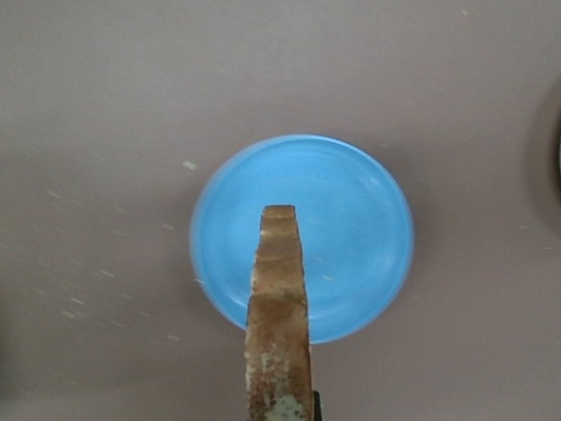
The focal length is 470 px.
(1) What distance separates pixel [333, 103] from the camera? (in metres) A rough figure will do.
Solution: I'd estimate 0.43 m.
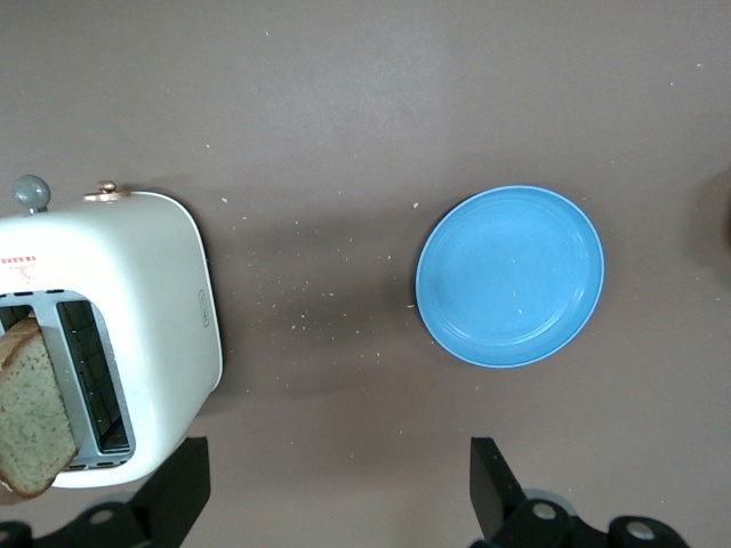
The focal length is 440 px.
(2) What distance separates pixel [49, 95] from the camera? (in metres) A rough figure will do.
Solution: I'd estimate 0.42 m.
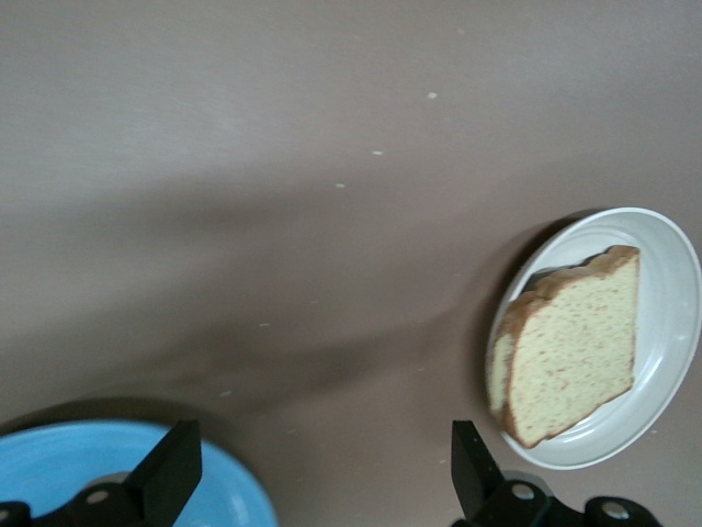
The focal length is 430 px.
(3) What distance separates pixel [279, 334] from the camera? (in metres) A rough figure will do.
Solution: I'd estimate 0.25 m.
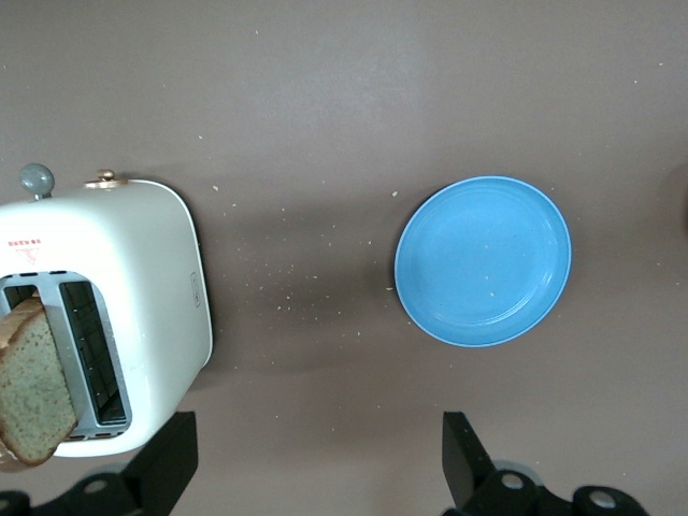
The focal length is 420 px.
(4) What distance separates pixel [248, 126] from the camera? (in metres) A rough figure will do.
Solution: I'd estimate 0.44 m.
